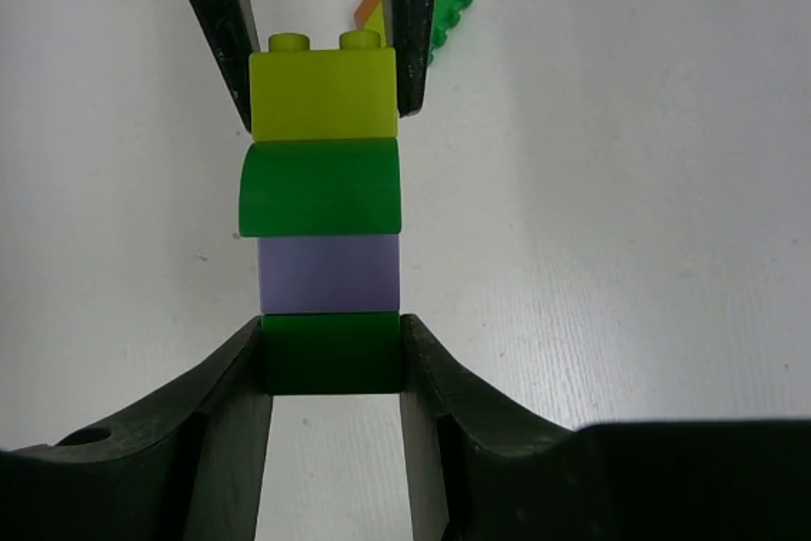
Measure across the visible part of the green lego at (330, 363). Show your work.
Actual size ≈ 1.9 cm
Opposite edges: (330, 315), (331, 393)
Size in the image = √((331 - 330)² + (393 - 315)²) = 78 px
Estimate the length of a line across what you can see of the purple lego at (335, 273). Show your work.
Actual size ≈ 3.1 cm
Opposite edges: (259, 275), (399, 273)
Size in the image = √((399 - 259)² + (275 - 273)²) = 140 px
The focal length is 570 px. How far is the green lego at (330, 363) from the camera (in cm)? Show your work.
Distance from the camera = focal length · actual size / size in the image = 570 · 1.9 / 78 = 13.9 cm
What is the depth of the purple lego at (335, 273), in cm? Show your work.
Distance from the camera = focal length · actual size / size in the image = 570 · 3.1 / 140 = 12.6 cm
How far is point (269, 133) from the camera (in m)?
0.124
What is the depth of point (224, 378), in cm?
9.9
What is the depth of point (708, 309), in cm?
34.2
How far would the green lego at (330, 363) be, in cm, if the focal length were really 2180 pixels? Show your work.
Distance from the camera = focal length · actual size / size in the image = 2180 · 1.9 / 78 = 53.1 cm
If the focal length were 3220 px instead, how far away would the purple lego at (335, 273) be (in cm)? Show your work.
Distance from the camera = focal length · actual size / size in the image = 3220 · 3.1 / 140 = 71.3 cm
